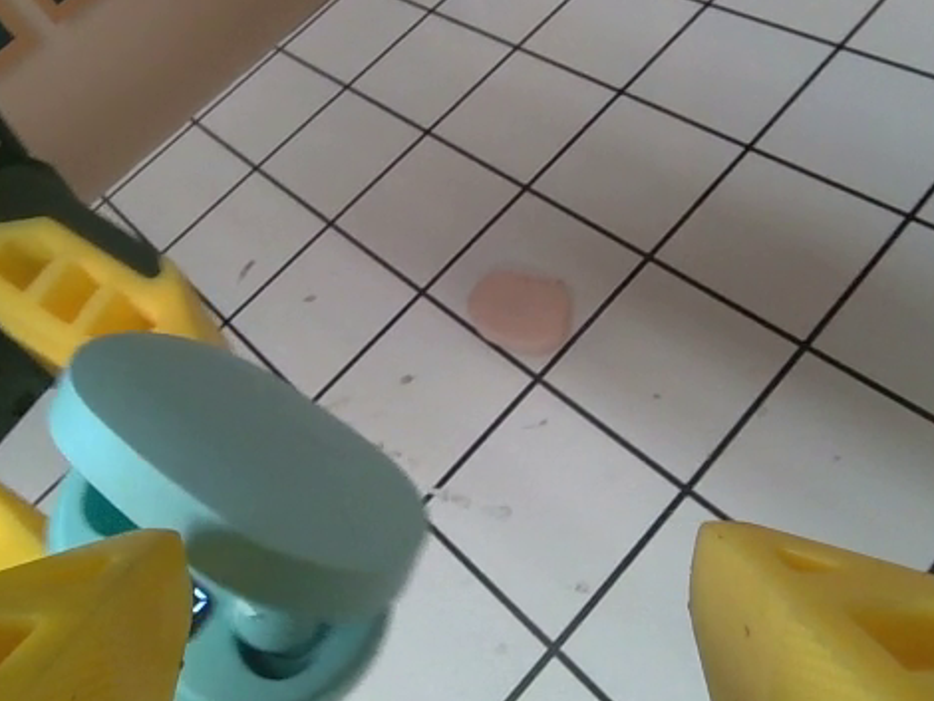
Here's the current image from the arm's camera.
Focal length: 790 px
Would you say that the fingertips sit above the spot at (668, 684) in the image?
Yes.

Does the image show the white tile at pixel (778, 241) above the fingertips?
Yes.

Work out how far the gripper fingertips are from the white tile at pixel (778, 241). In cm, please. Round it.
From the fingertips, the distance to the white tile at pixel (778, 241) comes to 41 centimeters.

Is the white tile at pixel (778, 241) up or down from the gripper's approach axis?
In the end effector's frame, the vertical direction toward the white tile at pixel (778, 241) is down.

